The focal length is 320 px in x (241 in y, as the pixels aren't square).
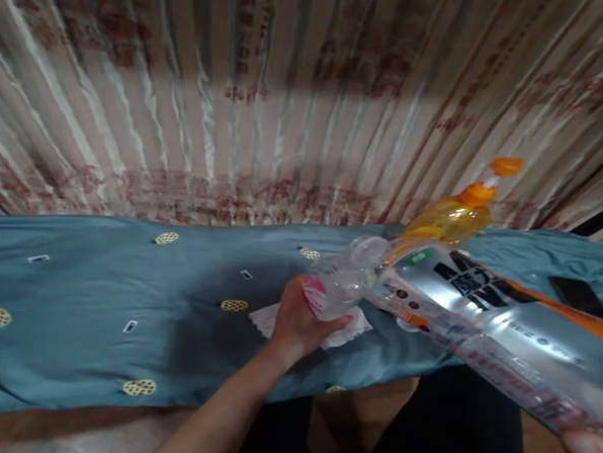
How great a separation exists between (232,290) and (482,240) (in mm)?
506

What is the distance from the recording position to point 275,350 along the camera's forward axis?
32.4 cm

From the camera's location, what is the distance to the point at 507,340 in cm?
17.3

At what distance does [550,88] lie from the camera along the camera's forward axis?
38.33 inches

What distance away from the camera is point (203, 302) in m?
0.446

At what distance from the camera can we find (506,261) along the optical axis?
0.626 meters

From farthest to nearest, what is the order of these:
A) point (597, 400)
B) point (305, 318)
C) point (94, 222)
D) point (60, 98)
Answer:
point (60, 98), point (94, 222), point (305, 318), point (597, 400)

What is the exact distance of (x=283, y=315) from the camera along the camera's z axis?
1.201 feet

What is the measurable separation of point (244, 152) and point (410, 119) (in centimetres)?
47.0

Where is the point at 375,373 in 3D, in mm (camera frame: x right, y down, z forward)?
(100, 258, 395)

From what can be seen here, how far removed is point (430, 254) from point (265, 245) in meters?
0.367

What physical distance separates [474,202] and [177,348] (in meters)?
0.445

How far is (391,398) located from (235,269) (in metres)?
0.679

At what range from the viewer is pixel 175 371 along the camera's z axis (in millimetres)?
354

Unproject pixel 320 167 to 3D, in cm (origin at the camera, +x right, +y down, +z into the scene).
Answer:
(5.8, -23.8, 109.8)

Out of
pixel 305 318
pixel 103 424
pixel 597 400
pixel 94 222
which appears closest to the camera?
pixel 597 400

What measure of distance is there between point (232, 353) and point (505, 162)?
436 millimetres

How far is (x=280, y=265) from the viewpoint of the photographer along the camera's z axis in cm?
53.9

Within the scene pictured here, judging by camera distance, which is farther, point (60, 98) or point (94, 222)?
point (60, 98)

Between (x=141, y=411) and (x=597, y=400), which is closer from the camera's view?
(x=597, y=400)

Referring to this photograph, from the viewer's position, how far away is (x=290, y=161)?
3.597 feet

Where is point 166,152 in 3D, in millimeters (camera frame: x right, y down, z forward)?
(-394, -275, 1005)

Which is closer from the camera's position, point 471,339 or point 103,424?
point 471,339
